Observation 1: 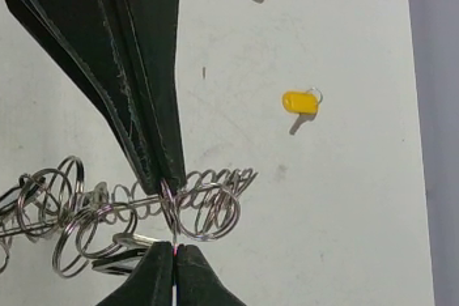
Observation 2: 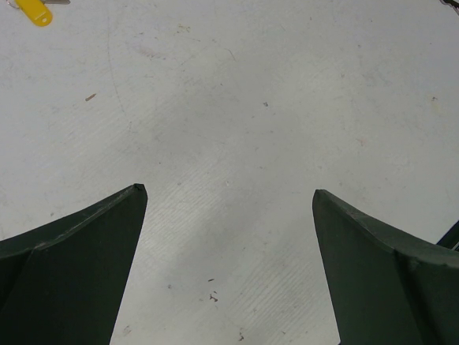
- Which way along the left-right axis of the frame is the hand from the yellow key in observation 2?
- right
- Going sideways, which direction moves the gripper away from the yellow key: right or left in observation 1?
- left
